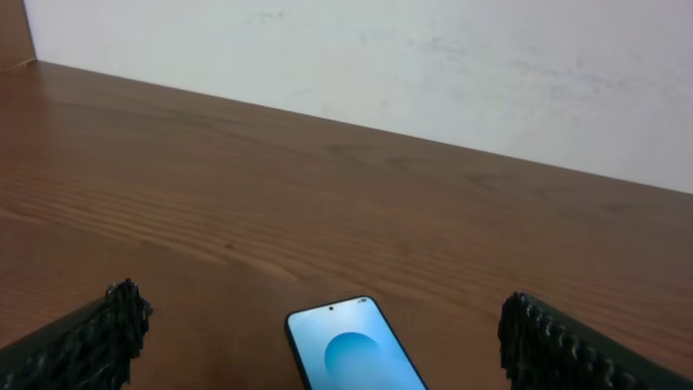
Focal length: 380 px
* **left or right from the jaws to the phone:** right
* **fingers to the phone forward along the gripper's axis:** 110 millimetres
